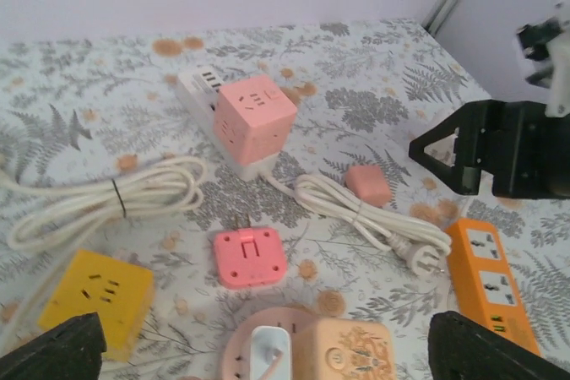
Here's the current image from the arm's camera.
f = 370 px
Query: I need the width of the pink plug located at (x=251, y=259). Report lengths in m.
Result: About 0.066 m.
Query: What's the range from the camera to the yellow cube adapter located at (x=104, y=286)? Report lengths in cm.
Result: Roughly 26.0 cm.
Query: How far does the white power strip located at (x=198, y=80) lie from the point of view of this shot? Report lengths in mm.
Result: Depth: 442 mm.
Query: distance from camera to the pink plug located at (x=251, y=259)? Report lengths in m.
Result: Roughly 0.343 m.
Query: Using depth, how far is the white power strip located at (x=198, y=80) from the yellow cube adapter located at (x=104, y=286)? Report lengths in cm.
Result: Just about 27.9 cm.
